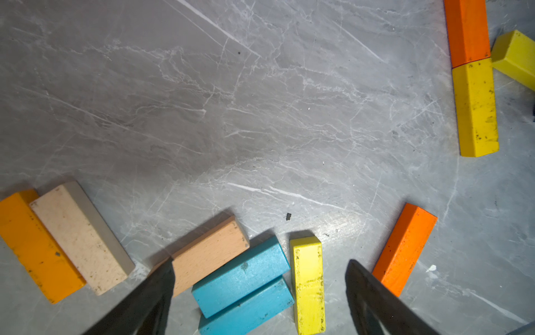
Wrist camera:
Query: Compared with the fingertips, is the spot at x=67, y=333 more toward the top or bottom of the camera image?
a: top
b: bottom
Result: b: bottom
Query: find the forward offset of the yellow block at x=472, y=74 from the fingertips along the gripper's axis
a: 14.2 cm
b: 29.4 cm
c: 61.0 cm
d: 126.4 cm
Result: a: 14.2 cm
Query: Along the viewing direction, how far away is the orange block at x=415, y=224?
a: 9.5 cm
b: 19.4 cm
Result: b: 19.4 cm
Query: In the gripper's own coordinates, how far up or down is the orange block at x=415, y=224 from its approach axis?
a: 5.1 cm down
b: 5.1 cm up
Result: a: 5.1 cm down
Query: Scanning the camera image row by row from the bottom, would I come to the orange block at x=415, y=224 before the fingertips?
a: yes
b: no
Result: b: no
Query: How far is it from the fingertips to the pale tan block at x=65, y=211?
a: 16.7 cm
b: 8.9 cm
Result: a: 16.7 cm
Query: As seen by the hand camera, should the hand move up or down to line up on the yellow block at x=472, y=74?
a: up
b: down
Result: a: up
